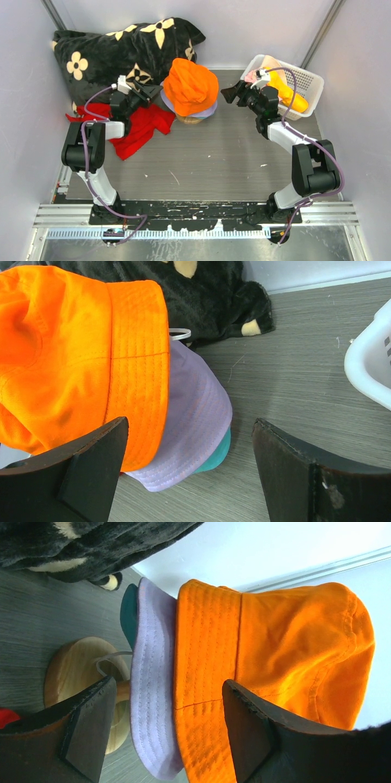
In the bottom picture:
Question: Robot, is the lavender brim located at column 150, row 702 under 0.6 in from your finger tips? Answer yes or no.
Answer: no

